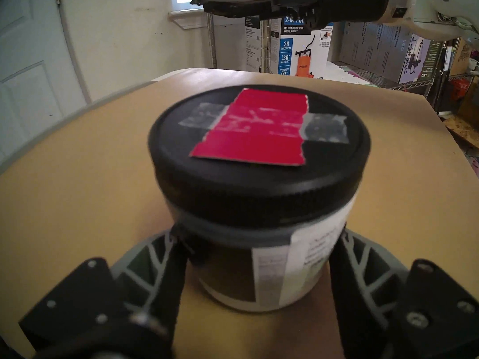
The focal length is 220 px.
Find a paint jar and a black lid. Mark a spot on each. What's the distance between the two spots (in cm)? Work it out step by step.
Paint jar: pixel (258, 229), depth ≈ 5.4 cm
Black lid: pixel (233, 193), depth ≈ 4.8 cm
Difference in the image plane ≈ 1.1 cm
Depth difference = 5.4 − 4.8 = 0.6 cm
Straight-line distance = √(difference in the image plane² + depth difference²) = √(1.1² + 0.6²) = 1.3 cm
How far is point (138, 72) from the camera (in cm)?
82.2
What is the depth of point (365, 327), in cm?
5.8
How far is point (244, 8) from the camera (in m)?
0.224
